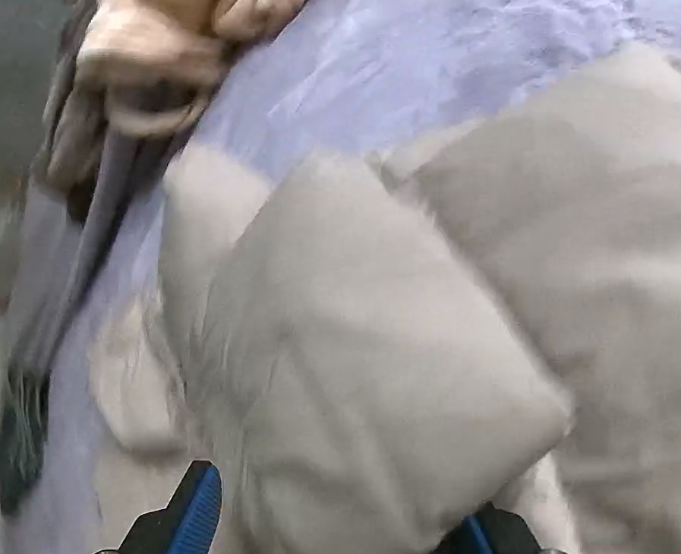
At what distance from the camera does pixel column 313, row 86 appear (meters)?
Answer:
~0.29 meters
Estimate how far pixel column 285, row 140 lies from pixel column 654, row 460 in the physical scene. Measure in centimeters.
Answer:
~27 centimeters
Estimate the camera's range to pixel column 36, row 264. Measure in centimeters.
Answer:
~90 centimeters
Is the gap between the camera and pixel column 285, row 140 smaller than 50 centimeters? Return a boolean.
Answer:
true
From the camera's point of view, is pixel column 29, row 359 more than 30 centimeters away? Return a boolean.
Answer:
true
